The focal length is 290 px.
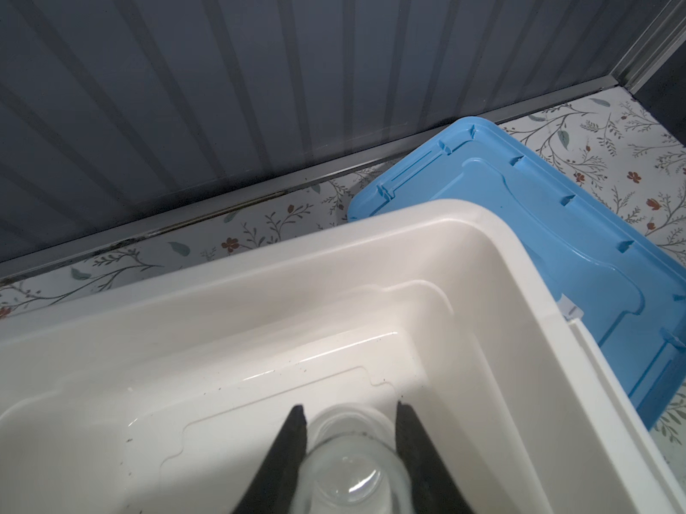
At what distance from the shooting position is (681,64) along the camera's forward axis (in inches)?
16.17

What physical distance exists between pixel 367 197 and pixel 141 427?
30.6 centimetres

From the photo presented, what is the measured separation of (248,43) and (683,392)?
19.73 inches

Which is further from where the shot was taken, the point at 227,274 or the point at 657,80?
the point at 657,80

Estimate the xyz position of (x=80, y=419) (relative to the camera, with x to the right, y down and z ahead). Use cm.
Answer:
(-18.8, 10.9, 21.1)

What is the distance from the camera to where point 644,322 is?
0.932 ft

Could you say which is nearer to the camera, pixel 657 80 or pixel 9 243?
pixel 9 243

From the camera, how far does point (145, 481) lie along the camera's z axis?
0.812ft

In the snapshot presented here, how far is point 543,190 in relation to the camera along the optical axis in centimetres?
35.0

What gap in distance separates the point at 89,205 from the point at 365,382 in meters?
0.357

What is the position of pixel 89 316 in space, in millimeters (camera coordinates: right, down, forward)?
(-112, 25, 130)

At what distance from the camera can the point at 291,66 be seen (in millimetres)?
284

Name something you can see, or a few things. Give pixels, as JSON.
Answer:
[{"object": "small clear glass vessel", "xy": [352, 480]}]

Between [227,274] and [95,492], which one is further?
[95,492]

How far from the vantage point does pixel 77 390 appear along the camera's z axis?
190 mm

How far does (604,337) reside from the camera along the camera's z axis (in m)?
0.280

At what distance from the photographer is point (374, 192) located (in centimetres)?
34.7

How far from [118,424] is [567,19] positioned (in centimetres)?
62.4
